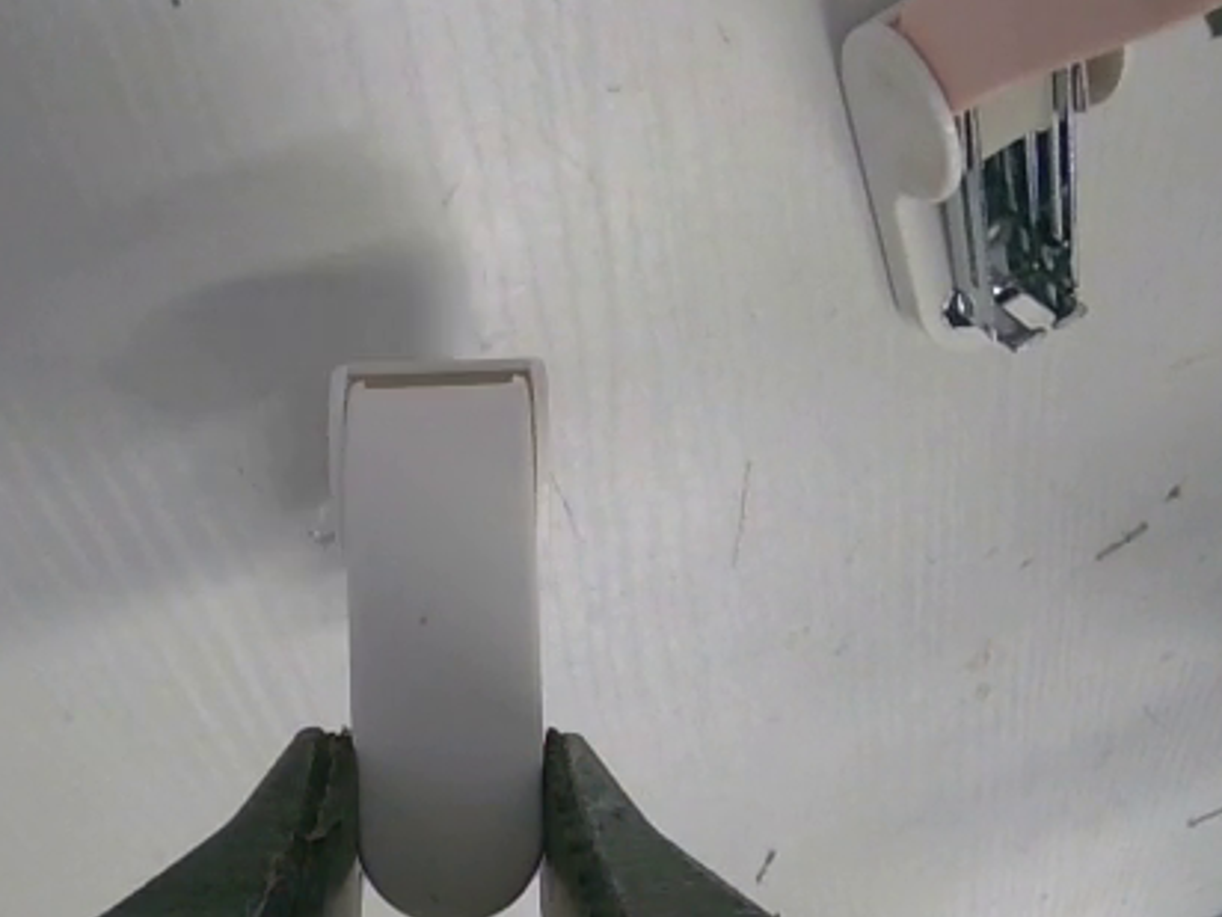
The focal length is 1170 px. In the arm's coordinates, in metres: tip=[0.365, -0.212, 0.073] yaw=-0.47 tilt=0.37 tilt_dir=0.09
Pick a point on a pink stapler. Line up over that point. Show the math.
Pink stapler: pixel (971, 84)
Where the gripper would land: (455, 743)
Error right in the picture ~ 0.073 m
Error up in the picture ~ 0.068 m
Picture right, in the arm's axes = (cos(yaw), sin(yaw)) = (cos(-0.47), sin(-0.47)) = (0.892, -0.453)
Picture up, in the arm's axes = (-sin(yaw), cos(yaw)) = (0.453, 0.892)
Move = error right * picture right + error up * picture up = 0.073 * (0.892, -0.453) + 0.068 * (0.453, 0.892) = (0.096, 0.028) m
Goal = tip + move = (0.365, -0.212) + (0.096, 0.028) = (0.461, -0.184) m
Distance to move = sqrt(0.096**2 + 0.028**2) = 0.100 m
Lined up before the move (within 0.02 m)? 0.100 >= 0.02, so no
